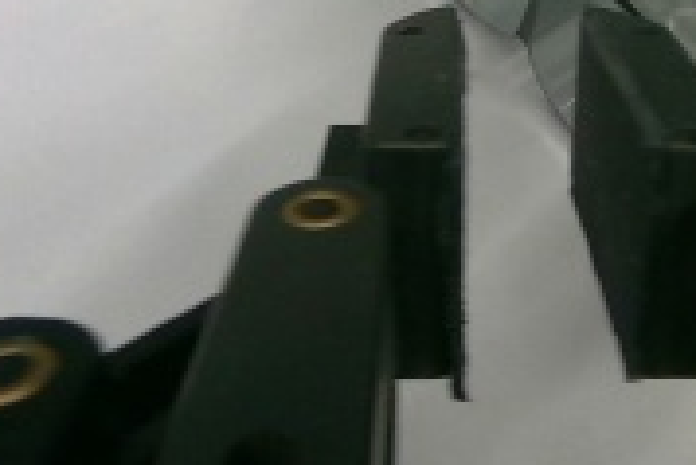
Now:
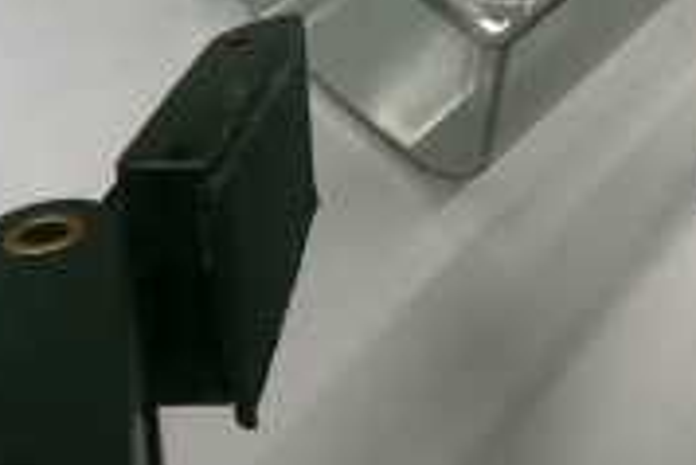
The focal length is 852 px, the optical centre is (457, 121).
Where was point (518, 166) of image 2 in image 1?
out of view
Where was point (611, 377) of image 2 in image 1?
out of view
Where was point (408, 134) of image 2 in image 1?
out of view
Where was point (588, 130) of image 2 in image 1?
out of view
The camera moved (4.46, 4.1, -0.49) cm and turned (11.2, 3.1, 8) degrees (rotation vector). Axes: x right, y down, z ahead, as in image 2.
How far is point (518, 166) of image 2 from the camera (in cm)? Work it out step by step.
Match in image 1: out of view, so can't triangulate
Depth by eye ~ 14.4 cm
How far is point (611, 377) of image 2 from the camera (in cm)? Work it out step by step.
Match in image 1: out of view, so can't triangulate
Depth by eye ~ 12.5 cm
